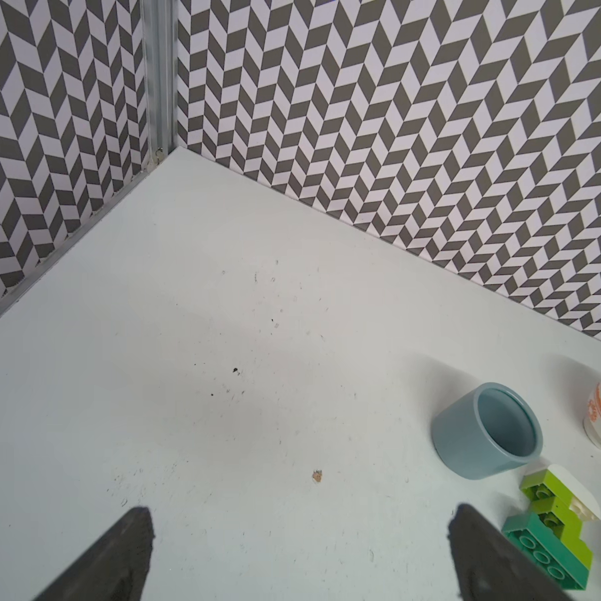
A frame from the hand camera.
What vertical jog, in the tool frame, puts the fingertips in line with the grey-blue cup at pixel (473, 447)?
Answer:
Down by 15.8 centimeters.
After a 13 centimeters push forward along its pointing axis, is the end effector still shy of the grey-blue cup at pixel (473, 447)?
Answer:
Yes.
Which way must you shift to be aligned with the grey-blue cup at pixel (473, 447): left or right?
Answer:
right
